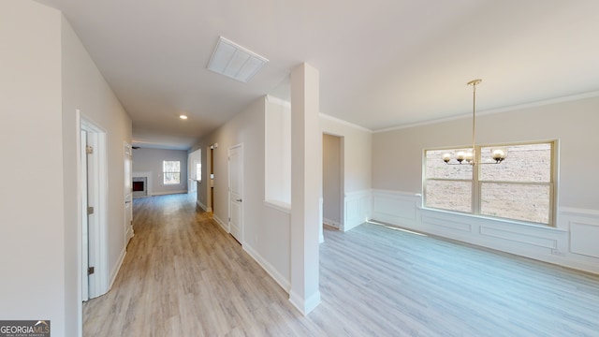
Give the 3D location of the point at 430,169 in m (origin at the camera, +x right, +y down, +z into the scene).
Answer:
(3.15, 0.03, 4.30)

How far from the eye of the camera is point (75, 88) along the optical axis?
144 centimetres

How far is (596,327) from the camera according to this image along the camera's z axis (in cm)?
171

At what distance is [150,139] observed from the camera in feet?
21.9

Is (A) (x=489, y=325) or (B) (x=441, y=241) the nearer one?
(A) (x=489, y=325)

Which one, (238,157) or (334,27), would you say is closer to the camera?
(334,27)

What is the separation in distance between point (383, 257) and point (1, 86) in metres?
4.23

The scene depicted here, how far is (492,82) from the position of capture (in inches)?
91.1

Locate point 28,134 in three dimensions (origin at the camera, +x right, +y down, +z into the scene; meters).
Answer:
(-1.69, -0.21, 1.11)

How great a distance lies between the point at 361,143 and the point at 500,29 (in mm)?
3424

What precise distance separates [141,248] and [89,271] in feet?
4.44

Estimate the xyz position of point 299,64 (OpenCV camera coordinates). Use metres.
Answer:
(-0.01, -1.13, 1.92)

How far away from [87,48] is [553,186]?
21.1ft

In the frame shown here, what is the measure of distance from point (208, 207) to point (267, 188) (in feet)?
14.5

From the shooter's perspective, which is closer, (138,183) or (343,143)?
(343,143)

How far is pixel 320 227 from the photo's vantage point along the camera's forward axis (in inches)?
141

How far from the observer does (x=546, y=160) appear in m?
3.03

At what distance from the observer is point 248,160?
10.5ft

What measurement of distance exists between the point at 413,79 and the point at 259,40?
1.89 m

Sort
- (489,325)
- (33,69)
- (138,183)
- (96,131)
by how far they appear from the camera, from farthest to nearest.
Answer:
(138,183), (96,131), (489,325), (33,69)

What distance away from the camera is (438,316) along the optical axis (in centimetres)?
182

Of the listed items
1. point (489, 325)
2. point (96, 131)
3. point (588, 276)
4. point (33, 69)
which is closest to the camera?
point (33, 69)

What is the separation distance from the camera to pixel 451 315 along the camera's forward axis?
6.05 feet
